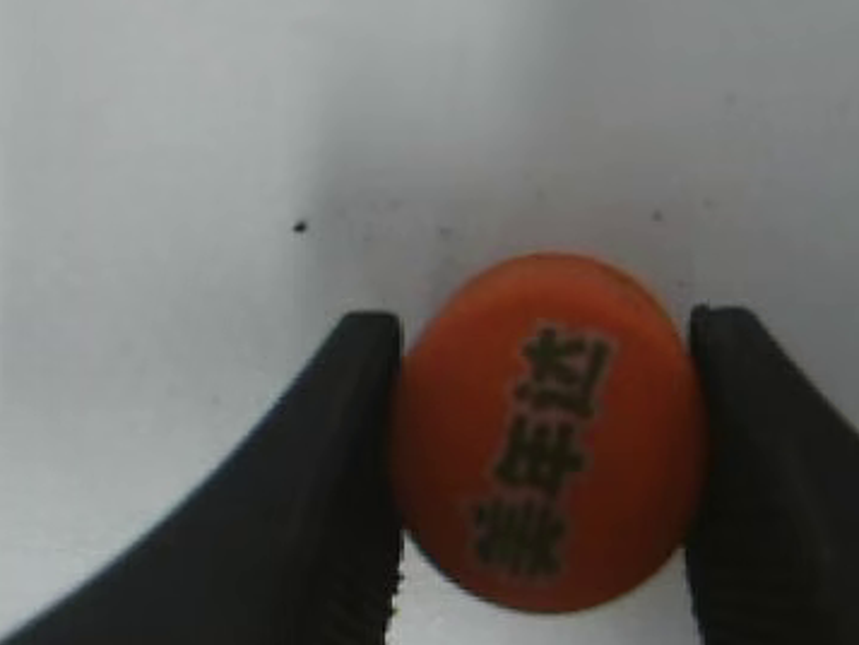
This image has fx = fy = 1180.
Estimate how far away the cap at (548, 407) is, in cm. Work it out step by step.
Real size ≈ 3.0 cm
Edge pixels: (548, 253), (548, 614)
Size in pixels = 614 - 253 = 361 px
Distance from the camera = focal length · real size / size in pixels = 1180 · 3.0 / 361 = 9.8 cm
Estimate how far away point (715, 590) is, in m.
0.104
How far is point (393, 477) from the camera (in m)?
0.101
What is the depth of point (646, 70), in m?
0.117
